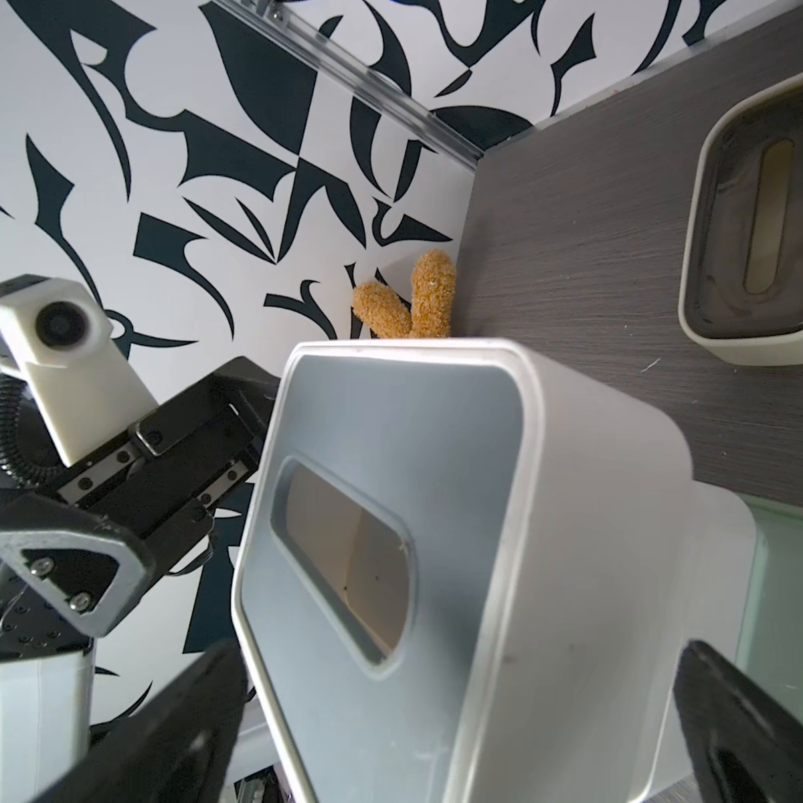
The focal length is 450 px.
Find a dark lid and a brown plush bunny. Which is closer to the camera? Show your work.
Dark lid: at (778, 185), depth ≈ 34.4 cm
Brown plush bunny: at (381, 310), depth ≈ 74.9 cm
Depths: 34.4 < 74.9
Closer: dark lid
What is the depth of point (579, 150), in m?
0.635
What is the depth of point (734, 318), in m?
0.351
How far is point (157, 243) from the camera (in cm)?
61.5
